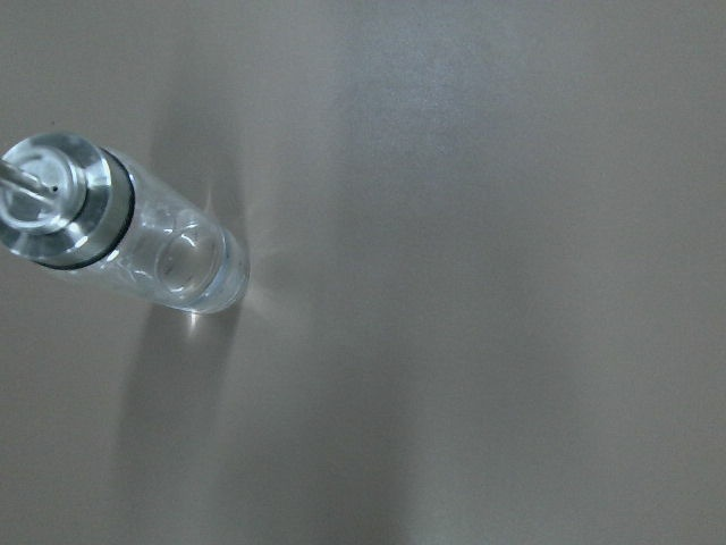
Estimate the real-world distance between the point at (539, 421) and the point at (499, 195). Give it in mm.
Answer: 150
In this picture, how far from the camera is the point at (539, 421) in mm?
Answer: 333
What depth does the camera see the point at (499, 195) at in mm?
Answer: 356
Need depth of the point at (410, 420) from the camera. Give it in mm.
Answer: 337
